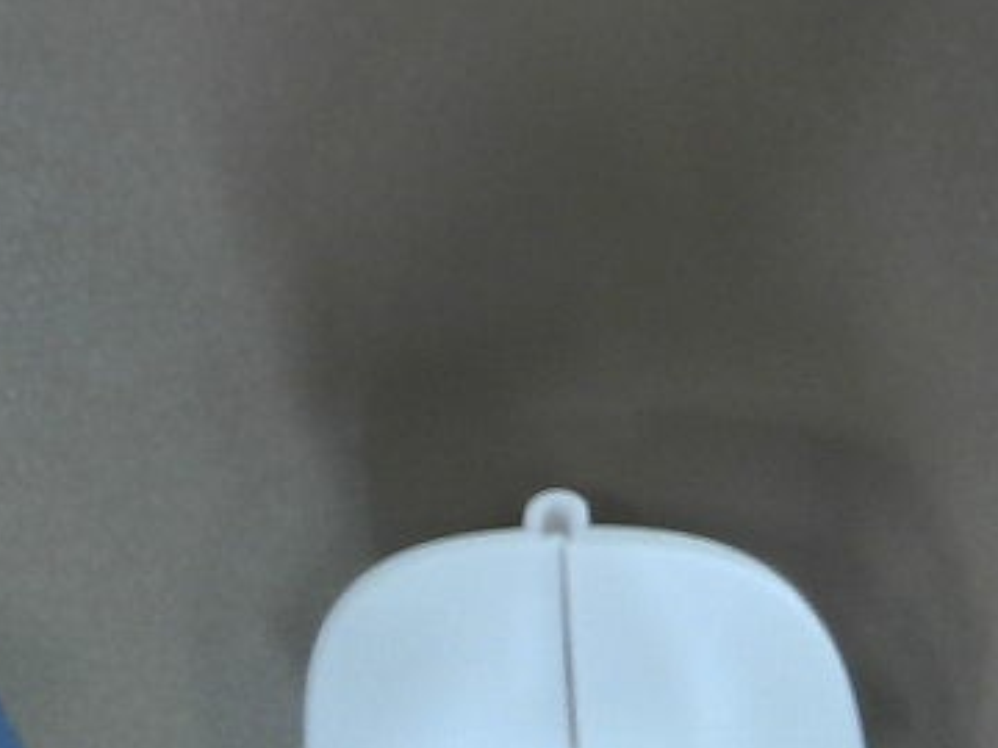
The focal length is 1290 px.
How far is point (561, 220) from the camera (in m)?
0.122
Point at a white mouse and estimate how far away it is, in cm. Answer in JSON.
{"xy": [564, 685], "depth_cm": 12.7}
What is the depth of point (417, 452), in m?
0.137
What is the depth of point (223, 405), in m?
0.136
